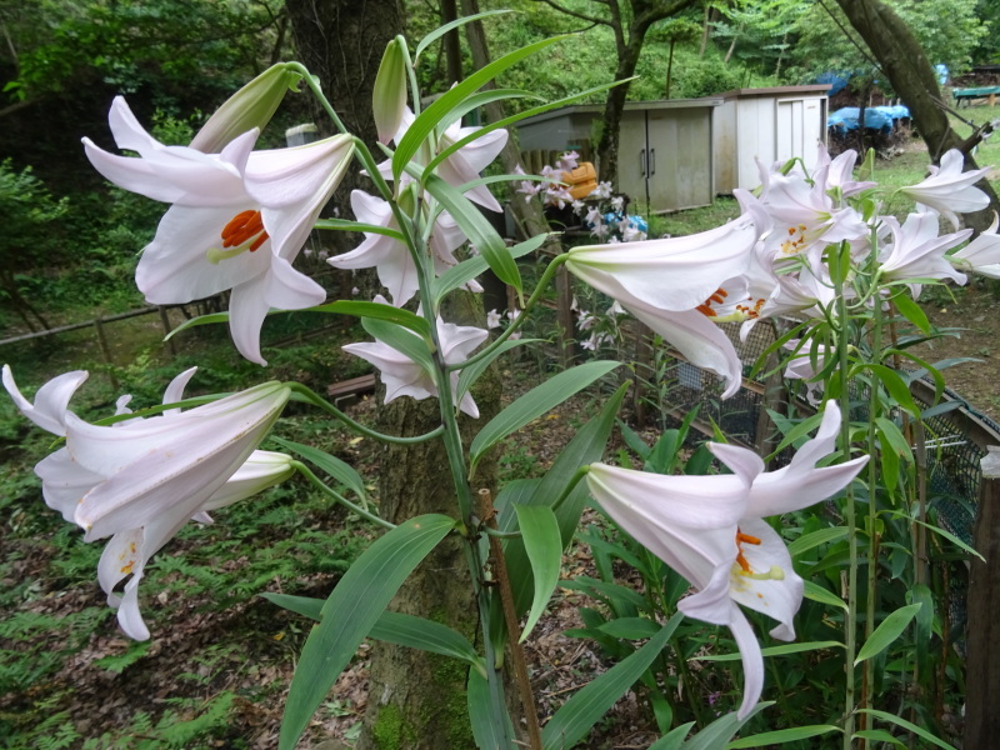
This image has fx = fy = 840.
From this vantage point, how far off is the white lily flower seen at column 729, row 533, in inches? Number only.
17.7

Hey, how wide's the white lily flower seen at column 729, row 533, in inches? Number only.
5.5

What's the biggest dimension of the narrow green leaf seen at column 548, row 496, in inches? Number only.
6.5

